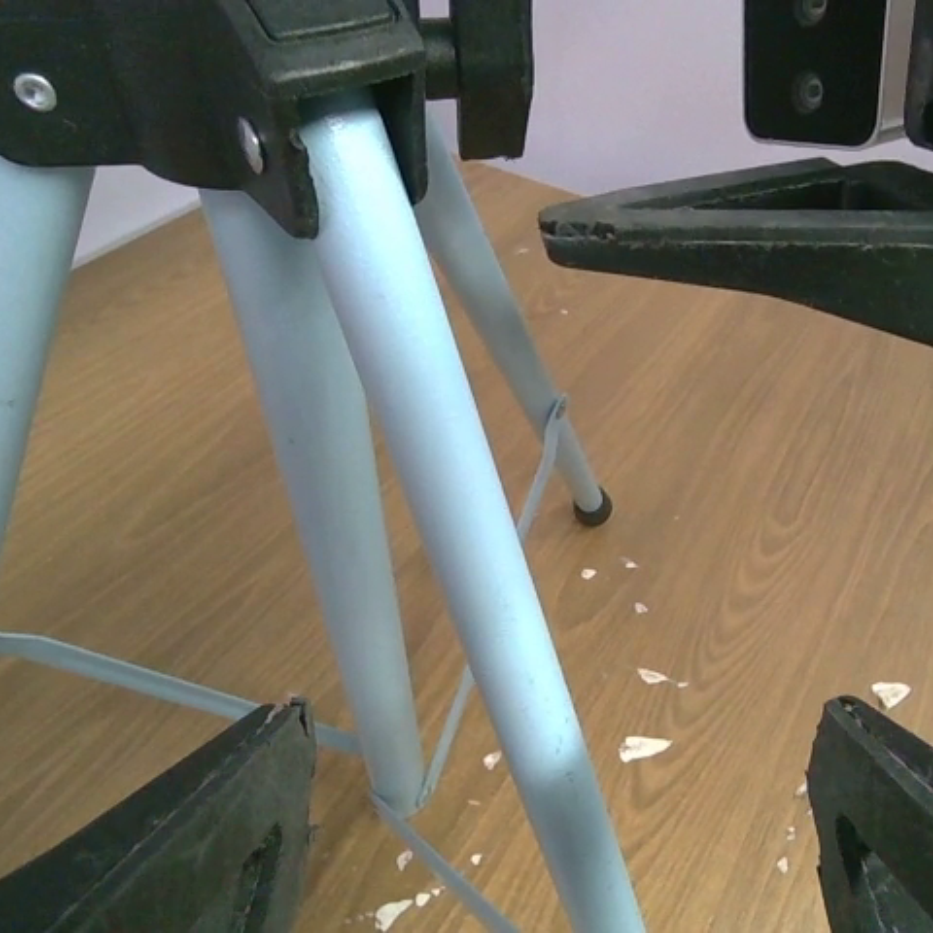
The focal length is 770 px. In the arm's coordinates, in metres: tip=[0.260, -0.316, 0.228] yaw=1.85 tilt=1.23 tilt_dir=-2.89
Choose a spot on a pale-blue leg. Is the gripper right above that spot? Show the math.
Pale-blue leg: at (376, 267)
Spot straight below the gripper: (547, 827)
Error right in the picture ~ -0.023 m
Error up in the picture ~ 0.036 m
Picture right, in the arm's axes = (cos(yaw), sin(yaw)) = (cos(1.85), sin(1.85)) = (-0.276, 0.961)
Picture up, in the arm's axes = (-sin(yaw), cos(yaw)) = (-0.961, -0.276)
Move = error right * picture right + error up * picture up = -0.023 * (-0.276, 0.961) + 0.036 * (-0.961, -0.276) = (-0.028, -0.032) m
Goal = tip + move = (0.260, -0.316) + (-0.028, -0.032) = (0.232, -0.348) m
Distance to move = sqrt((-0.028)**2 + (-0.032)**2) = 0.043 m
Lined up (within 0.02 m)? 0.043 >= 0.02, so no
